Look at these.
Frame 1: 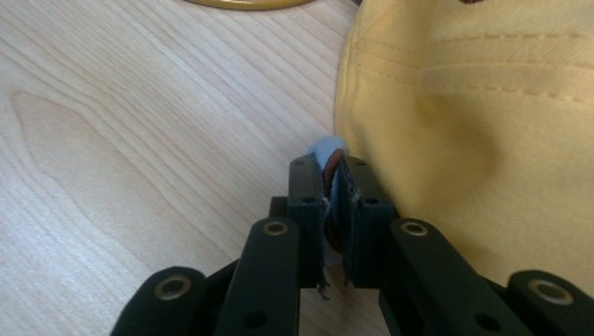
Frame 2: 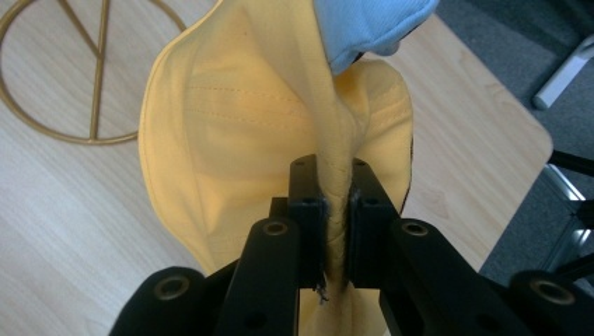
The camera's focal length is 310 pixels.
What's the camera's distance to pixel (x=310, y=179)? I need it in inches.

3.6in

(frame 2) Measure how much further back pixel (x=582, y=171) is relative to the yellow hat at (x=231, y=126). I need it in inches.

35.8in

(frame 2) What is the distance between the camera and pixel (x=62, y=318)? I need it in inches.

9.0in

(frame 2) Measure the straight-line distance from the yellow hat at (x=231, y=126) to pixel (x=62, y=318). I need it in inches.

8.4in

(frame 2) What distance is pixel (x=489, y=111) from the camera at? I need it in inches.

14.4in

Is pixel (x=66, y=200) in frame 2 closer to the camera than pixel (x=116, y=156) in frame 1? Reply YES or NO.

NO

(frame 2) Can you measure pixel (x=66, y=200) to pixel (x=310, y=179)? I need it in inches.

9.6in

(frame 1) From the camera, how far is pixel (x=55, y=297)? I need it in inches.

3.8in

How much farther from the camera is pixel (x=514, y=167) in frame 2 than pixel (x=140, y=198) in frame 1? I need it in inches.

9.8in

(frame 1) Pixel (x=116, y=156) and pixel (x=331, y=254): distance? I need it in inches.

3.4in

